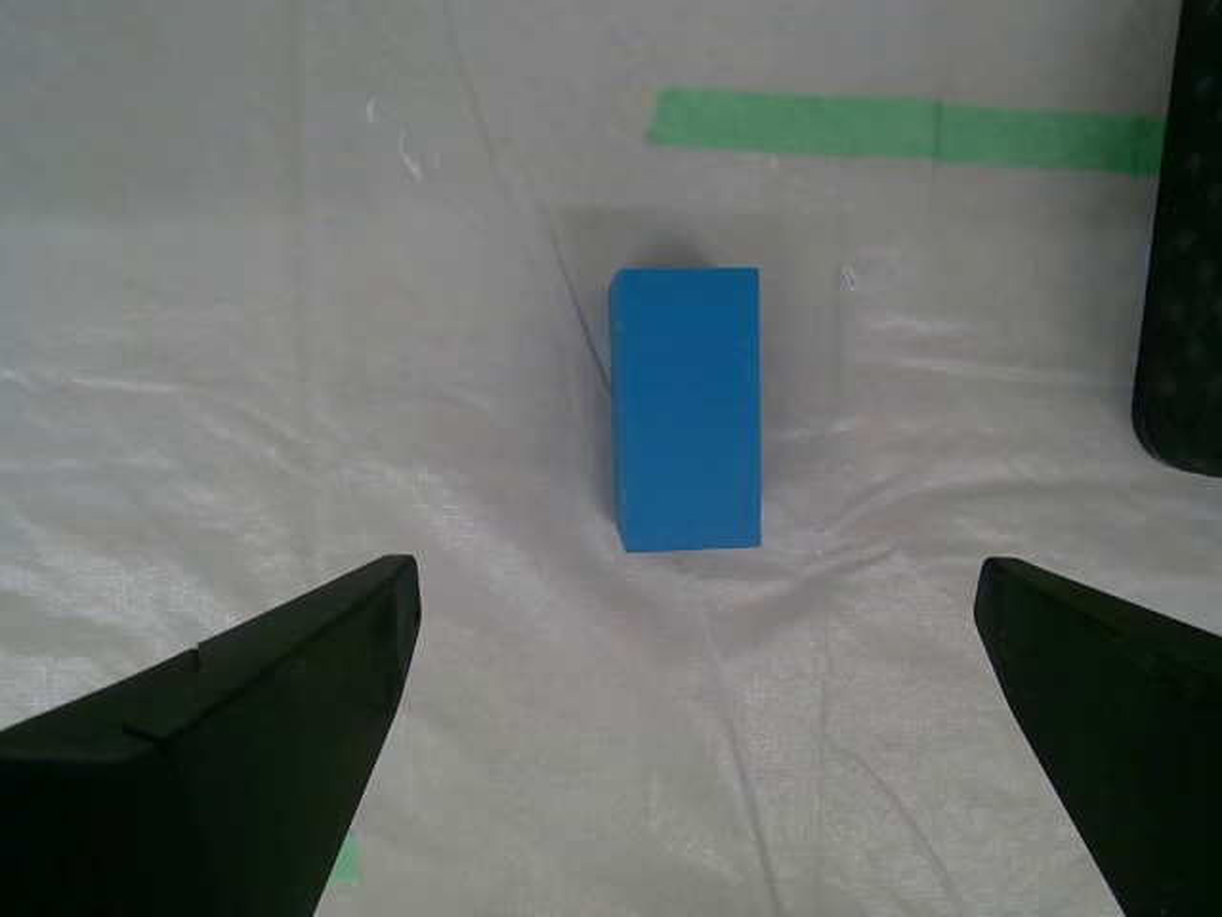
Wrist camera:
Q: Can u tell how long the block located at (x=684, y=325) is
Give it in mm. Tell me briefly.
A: Best guess, 78 millimetres.
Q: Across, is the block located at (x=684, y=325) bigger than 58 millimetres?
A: no
